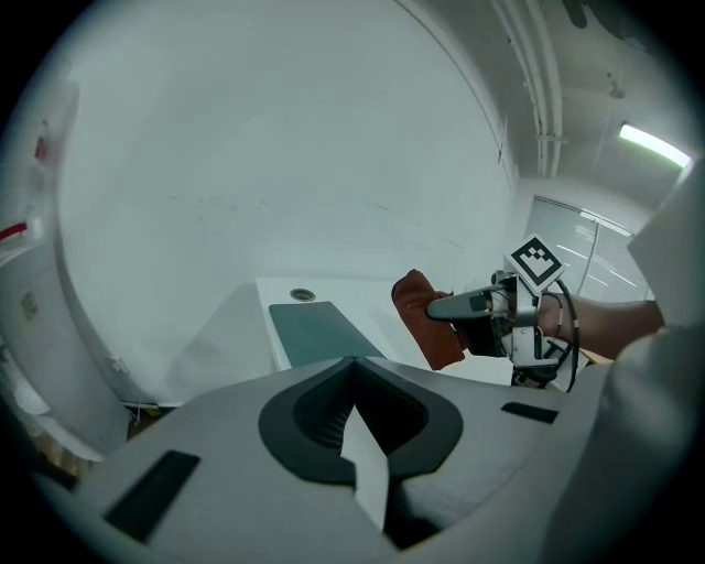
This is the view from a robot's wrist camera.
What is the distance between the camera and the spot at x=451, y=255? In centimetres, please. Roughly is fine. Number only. 115
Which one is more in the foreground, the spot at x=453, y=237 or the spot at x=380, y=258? spot at x=380, y=258
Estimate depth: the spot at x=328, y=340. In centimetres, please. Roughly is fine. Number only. 29
